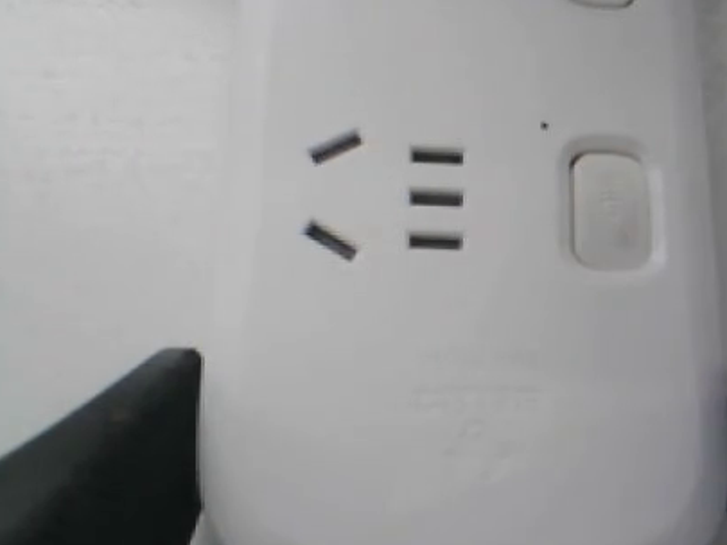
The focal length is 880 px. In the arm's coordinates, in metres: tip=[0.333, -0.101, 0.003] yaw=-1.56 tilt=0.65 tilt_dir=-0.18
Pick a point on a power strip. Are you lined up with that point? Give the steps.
Power strip: pixel (453, 363)
Spot straight below the gripper: (477, 448)
Gap right in the image ≈ -0.005 m
Gap up in the image ≈ 0.011 m
Image right, in the arm's axes = (cos(yaw), sin(yaw)) = (cos(-1.56), sin(-1.56)) = (0.011, -1.000)
Image up, in the arm's axes = (-sin(yaw), cos(yaw)) = (1.000, 0.011)
Move = gap right × image right + gap up × image up = -0.005 × (0.011, -1.000) + 0.011 × (1.000, 0.011) = (0.011, 0.005) m
New position = tip + move = (0.333, -0.101) + (0.011, 0.005) = (0.344, -0.096) m
Length of the move = √(0.011² + 0.005²) = 0.012 m
Lined up (within 0.02 m)? 0.012 < 0.02, so yes
